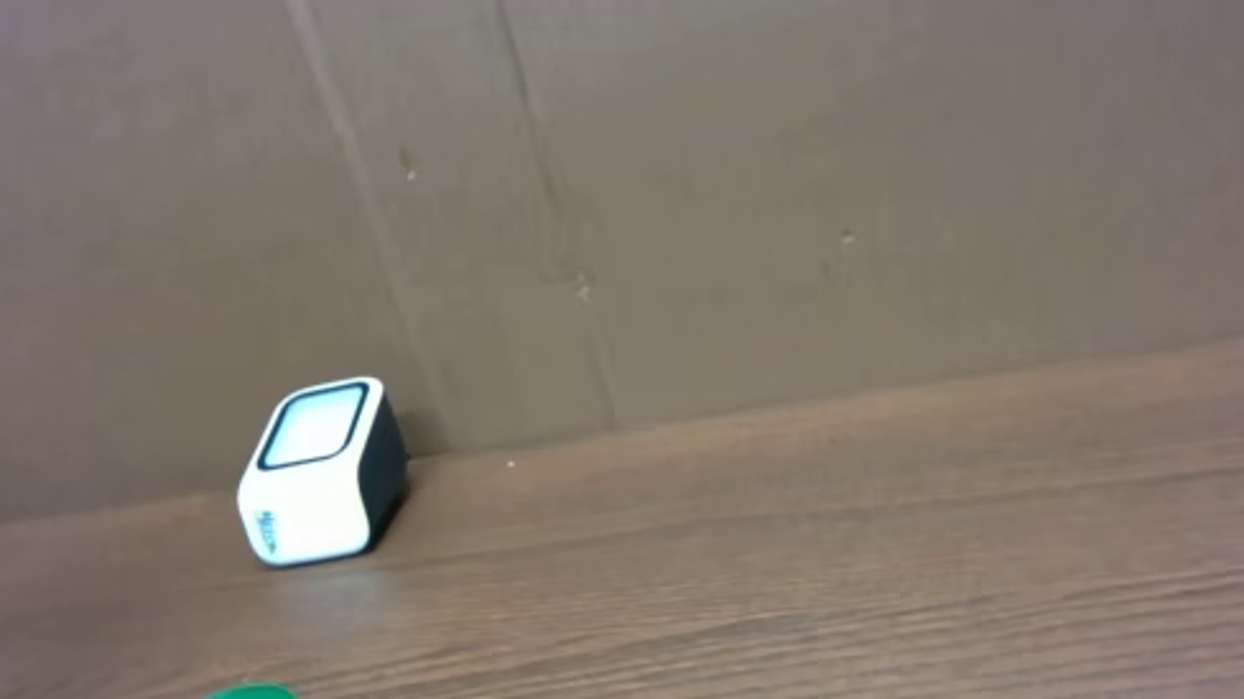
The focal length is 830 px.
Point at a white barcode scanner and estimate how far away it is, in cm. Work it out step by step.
Position in the image: (325, 480)
Endpoints: (240, 489), (405, 456)
Size in pixels = sqrt((405 - 240)**2 + (489 - 456)**2) = 168 px
Actual size ~ 11.6 cm
Depth = focal length * actual size / size in pixels = 830 * 11.6 / 168 = 57.3 cm
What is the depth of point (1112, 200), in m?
0.528
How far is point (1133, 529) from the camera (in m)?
0.401
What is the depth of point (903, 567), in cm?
41.8
